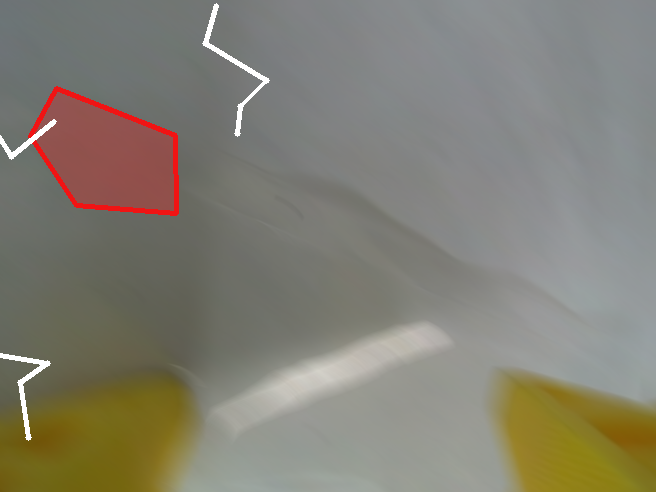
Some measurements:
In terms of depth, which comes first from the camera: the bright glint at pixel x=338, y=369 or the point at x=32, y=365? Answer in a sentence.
The point at x=32, y=365 is closer.
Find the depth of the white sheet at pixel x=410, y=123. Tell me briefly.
About 0.094 m from the camera.
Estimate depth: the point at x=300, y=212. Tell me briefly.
About 0.089 m from the camera.
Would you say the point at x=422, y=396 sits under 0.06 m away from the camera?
nope
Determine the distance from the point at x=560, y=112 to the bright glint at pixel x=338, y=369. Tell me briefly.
Roughly 0.093 m.
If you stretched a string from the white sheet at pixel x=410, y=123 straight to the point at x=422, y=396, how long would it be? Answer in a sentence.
That's roughly 0.077 m.
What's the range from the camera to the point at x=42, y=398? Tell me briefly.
Estimated at 0.079 m.
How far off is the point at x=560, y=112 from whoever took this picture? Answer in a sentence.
The point at x=560, y=112 sits about 0.111 m away.
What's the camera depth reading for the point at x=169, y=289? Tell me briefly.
Maybe 0.083 m.
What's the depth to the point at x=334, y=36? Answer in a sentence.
It's 0.083 m away.
